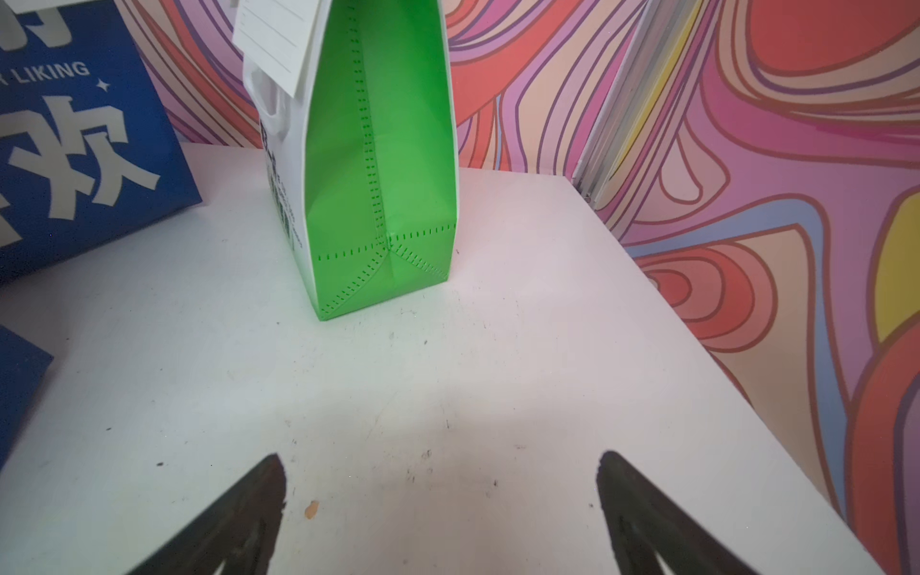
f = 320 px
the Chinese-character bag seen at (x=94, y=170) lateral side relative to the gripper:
left
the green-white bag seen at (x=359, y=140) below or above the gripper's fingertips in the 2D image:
above
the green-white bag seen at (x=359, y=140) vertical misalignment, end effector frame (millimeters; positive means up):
76
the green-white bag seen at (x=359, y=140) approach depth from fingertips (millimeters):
136
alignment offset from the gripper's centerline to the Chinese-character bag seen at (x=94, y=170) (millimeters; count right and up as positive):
-255, 55
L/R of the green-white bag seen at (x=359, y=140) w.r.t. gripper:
left
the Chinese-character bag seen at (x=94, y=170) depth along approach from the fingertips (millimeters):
178
